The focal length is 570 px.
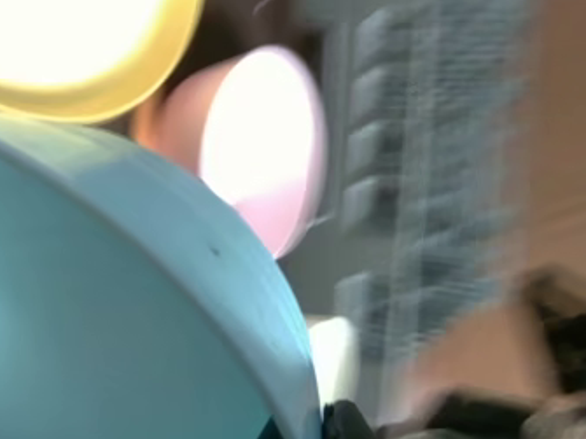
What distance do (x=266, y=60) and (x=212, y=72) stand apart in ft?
0.124

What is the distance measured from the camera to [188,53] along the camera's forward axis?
12.88 inches

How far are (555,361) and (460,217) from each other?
0.337 meters

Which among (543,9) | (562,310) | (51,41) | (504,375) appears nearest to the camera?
(51,41)

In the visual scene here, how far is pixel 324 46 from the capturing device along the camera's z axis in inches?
16.76

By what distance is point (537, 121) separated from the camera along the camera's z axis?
3.063 feet

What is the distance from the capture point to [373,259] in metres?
0.414

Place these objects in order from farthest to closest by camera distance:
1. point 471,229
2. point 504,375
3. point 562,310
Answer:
point 504,375, point 471,229, point 562,310

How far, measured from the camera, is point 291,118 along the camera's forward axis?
36.1 cm

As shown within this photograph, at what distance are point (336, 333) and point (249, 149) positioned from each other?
131mm

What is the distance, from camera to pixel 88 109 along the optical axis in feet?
0.824

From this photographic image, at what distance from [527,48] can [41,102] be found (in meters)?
0.886

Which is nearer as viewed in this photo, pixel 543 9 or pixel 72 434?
pixel 72 434

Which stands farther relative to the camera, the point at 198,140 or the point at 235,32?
the point at 235,32

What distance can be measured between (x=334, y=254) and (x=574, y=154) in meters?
0.658

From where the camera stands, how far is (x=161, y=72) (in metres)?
0.281

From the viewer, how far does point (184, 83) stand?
0.313m

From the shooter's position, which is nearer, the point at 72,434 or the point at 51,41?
the point at 72,434

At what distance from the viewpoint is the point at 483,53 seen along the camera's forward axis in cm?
74.8

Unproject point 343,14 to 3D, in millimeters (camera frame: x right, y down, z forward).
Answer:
(37, -150, 416)

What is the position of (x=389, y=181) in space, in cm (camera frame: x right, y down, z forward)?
(6.9, -2.8, 40.7)

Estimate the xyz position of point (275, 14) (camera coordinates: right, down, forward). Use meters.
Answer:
(-0.012, -0.144, 0.402)

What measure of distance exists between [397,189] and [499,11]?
0.493m
